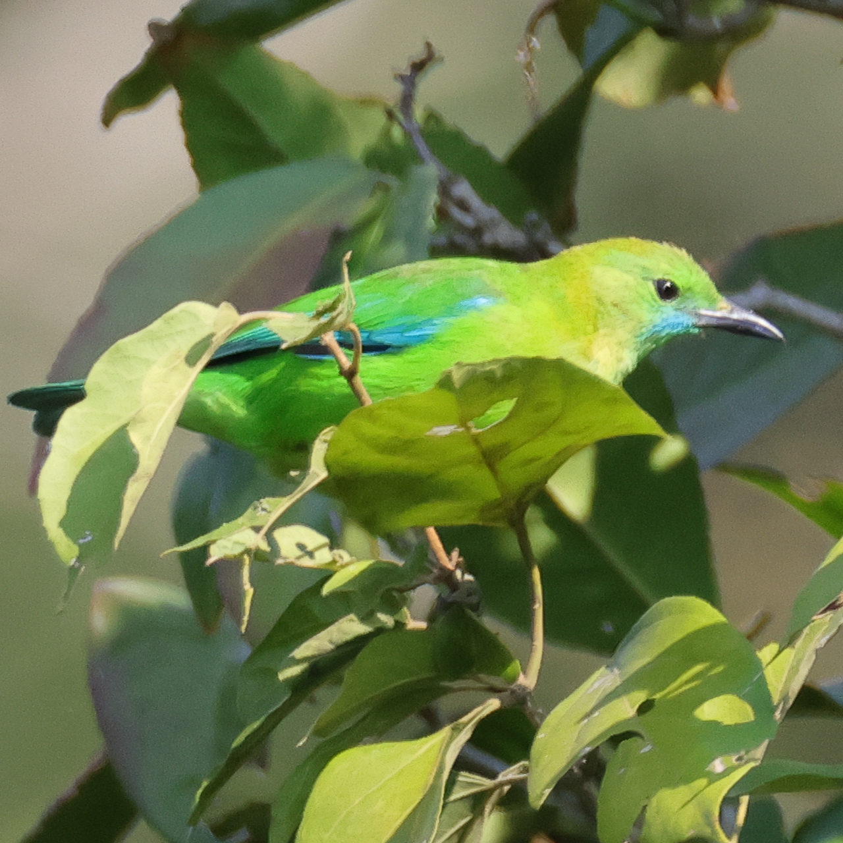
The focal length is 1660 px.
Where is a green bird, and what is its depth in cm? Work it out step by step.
Pixel: (445, 332)
Edges: (38, 427), (710, 285)
Apparent span = √((710 − 38)² + (427 − 285)²) = 687 px
True span ≈ 17.3 cm
Distance from the camera = focal length × true span / apparent span = 1660 × 17.3 / 687 = 41.8 cm
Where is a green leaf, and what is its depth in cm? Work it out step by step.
Pixel: (224, 252)
Edges: (50, 373), (373, 174)
Apparent span = √((373 − 50)² + (373 − 174)²) = 379 px
True span ≈ 8.8 cm
Distance from the camera = focal length × true span / apparent span = 1660 × 8.8 / 379 = 38.5 cm
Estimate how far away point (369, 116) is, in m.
0.424
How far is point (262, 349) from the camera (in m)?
0.413
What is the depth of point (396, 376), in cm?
41.1
